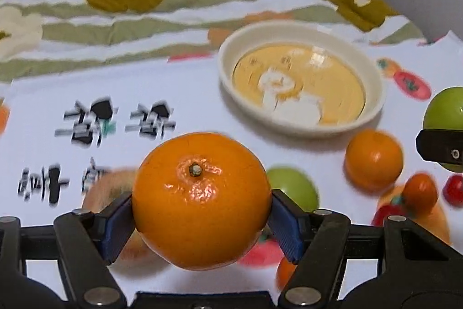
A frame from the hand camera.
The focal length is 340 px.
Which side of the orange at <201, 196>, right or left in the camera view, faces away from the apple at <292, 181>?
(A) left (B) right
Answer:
A
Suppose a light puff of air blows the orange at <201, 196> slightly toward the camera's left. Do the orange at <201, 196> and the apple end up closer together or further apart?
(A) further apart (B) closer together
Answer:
A
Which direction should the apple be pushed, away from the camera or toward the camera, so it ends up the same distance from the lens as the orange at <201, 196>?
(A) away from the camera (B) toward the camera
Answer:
B
